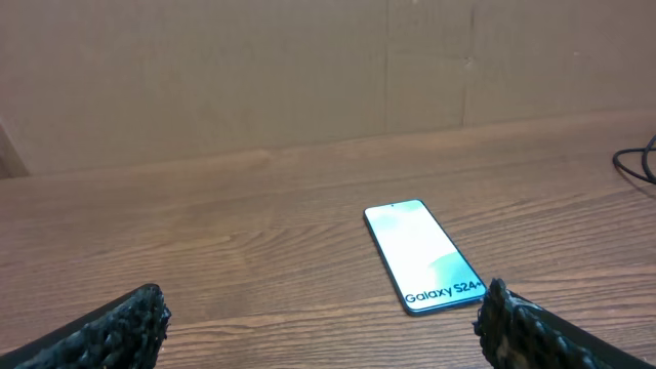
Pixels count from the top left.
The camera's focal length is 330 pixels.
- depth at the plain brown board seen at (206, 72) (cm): 55.2
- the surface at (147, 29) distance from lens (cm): 51.5
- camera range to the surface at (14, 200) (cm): 53.7
